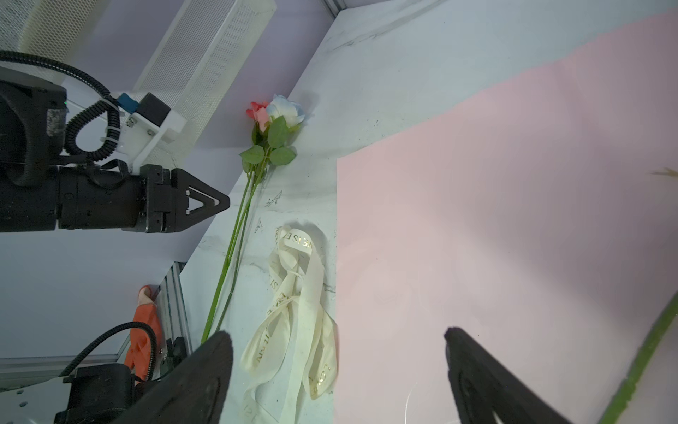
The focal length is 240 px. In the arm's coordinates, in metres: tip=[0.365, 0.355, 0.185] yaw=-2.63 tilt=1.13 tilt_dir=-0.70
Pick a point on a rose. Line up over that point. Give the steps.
Rose: pixel (283, 108)
Where the gripper would land: (443, 349)
Offset right in the image ≈ -0.192 m
Offset up in the image ≈ 0.385 m
Image right, in the arm's axes = (cos(yaw), sin(yaw)) = (cos(-2.63), sin(-2.63)) = (-0.872, -0.490)
Image up, in the arm's axes = (-sin(yaw), cos(yaw)) = (0.490, -0.872)
Move = offset right · image right + offset up · image up = -0.192 · (-0.872, -0.490) + 0.385 · (0.490, -0.872) = (0.356, -0.242) m
New position = tip + move = (0.365, 0.355) + (0.356, -0.242) = (0.721, 0.113) m
Length of the move = √(0.356² + (-0.242)²) = 0.430 m
Lined up before the move (within 0.02 m)? 0.430 ≥ 0.02, so no
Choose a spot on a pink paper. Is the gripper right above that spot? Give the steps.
Pink paper: pixel (507, 215)
Where the gripper would land: (443, 349)
Offset right in the image ≈ 0.079 m
Offset up in the image ≈ 0.094 m
Image right, in the arm's axes = (cos(yaw), sin(yaw)) = (cos(-2.63), sin(-2.63)) = (-0.872, -0.490)
Image up, in the arm's axes = (-sin(yaw), cos(yaw)) = (0.490, -0.872)
Move = offset right · image right + offset up · image up = 0.079 · (-0.872, -0.490) + 0.094 · (0.490, -0.872) = (-0.023, -0.121) m
New position = tip + move = (0.365, 0.355) + (-0.023, -0.121) = (0.342, 0.234) m
Length of the move = √((-0.023)² + (-0.121)²) = 0.123 m
Lined up (within 0.02 m)? 0.123 ≥ 0.02, so no
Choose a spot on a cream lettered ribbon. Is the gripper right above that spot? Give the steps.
Cream lettered ribbon: pixel (311, 354)
Where the gripper would land: (443, 349)
Offset right in the image ≈ -0.141 m
Offset up in the image ≈ -0.001 m
Image right, in the arm's axes = (cos(yaw), sin(yaw)) = (cos(-2.63), sin(-2.63)) = (-0.872, -0.490)
Image up, in the arm's axes = (-sin(yaw), cos(yaw)) = (0.490, -0.872)
Move = offset right · image right + offset up · image up = -0.141 · (-0.872, -0.490) + (-0.001) · (0.490, -0.872) = (0.122, 0.070) m
New position = tip + move = (0.365, 0.355) + (0.122, 0.070) = (0.487, 0.425) m
Length of the move = √(0.122² + 0.070²) = 0.141 m
Lined up (within 0.02 m)? 0.141 ≥ 0.02, so no
